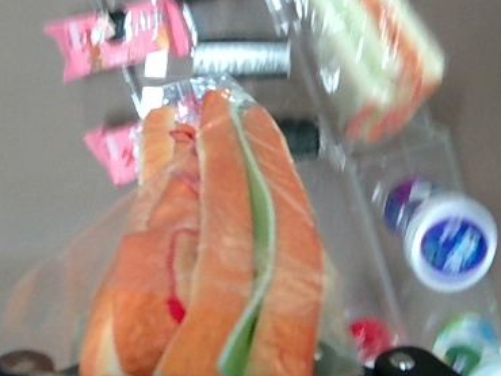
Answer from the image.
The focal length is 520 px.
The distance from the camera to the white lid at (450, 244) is 328 millimeters.
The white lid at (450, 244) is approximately 56 millimeters in width.
